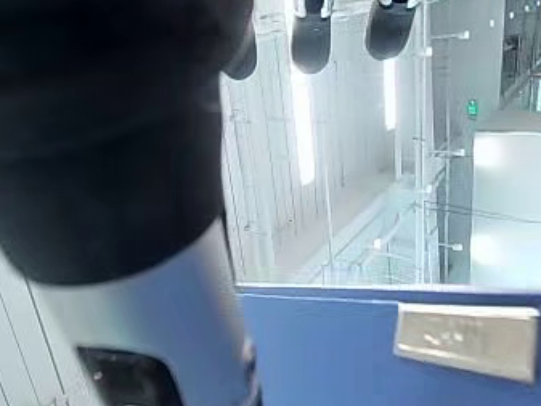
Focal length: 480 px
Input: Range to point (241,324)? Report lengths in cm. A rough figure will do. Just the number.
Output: 7
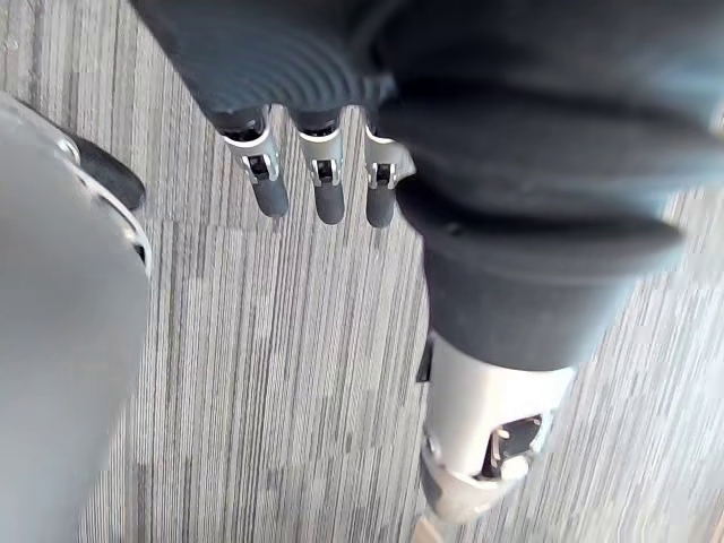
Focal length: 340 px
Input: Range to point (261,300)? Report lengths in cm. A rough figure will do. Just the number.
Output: 58
